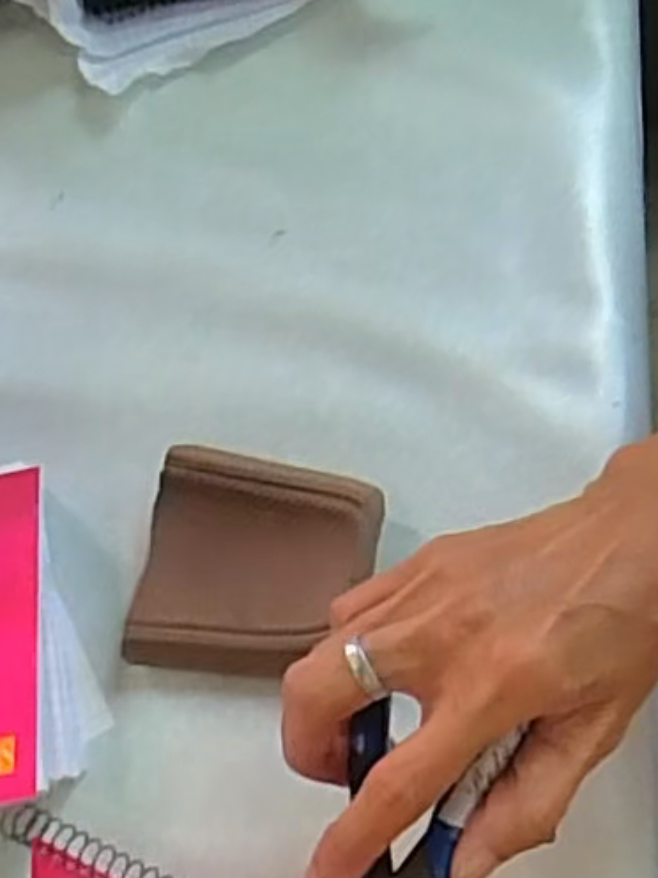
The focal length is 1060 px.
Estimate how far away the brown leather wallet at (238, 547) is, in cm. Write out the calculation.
Edge pixels: (151, 517), (375, 565)
Actual size ≈ 9.0 cm
Apparent size = √((375 − 151)² + (565 − 517)²) = 229 px
Depth = focal length × actual size / apparent size = 1060 × 9.0 / 229 = 41.7 cm
